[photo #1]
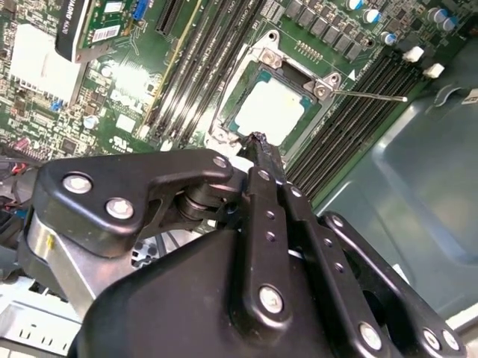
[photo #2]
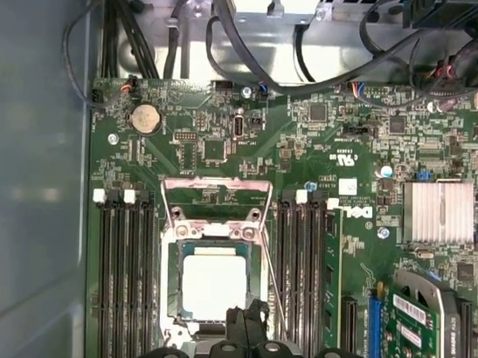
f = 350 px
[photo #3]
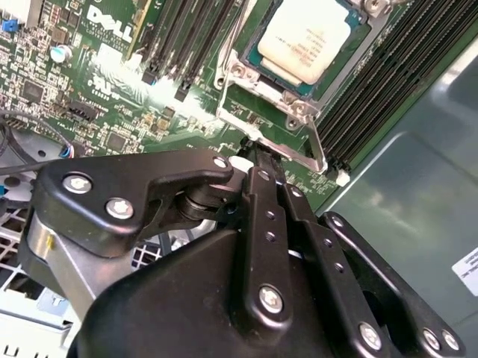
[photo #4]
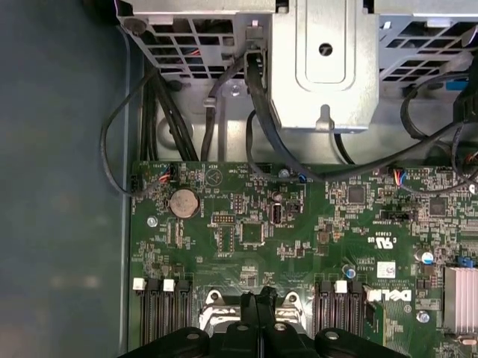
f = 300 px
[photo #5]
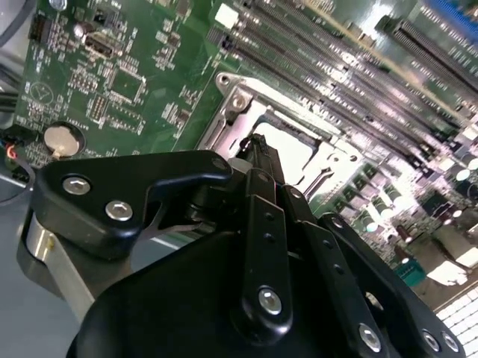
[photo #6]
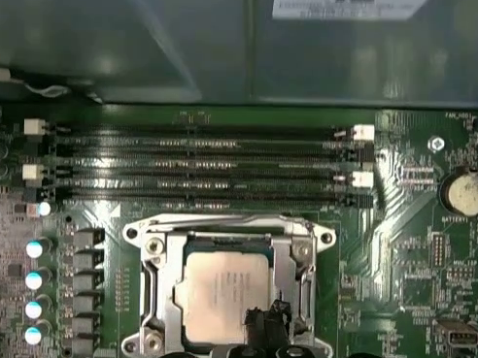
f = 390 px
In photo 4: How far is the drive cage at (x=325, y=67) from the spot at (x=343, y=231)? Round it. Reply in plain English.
Roughly 5 inches in a straight line.

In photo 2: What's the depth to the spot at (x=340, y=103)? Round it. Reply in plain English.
10 inches or so.

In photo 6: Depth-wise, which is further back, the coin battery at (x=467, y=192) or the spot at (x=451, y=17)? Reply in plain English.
It's the coin battery at (x=467, y=192).

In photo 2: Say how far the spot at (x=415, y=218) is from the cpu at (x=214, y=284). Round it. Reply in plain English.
My estimate is 6 inches.

